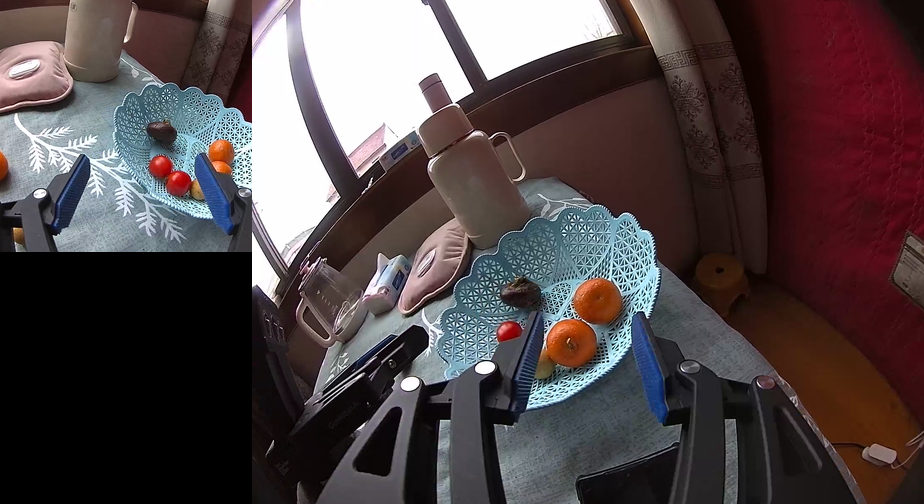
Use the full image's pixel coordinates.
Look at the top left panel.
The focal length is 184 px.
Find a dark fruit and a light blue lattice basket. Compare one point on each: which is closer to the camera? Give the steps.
Dark fruit: at (161, 132), depth ≈ 23.3 cm
Light blue lattice basket: at (233, 120), depth ≈ 27.5 cm
Comparison: 23.3 < 27.5
Closer to the camera: dark fruit
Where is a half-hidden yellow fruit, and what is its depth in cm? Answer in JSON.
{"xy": [18, 234], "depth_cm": 10.2}
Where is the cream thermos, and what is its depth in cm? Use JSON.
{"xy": [96, 25], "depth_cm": 29.5}
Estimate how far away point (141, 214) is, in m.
0.171
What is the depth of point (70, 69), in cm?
33.9
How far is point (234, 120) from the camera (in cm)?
27.4
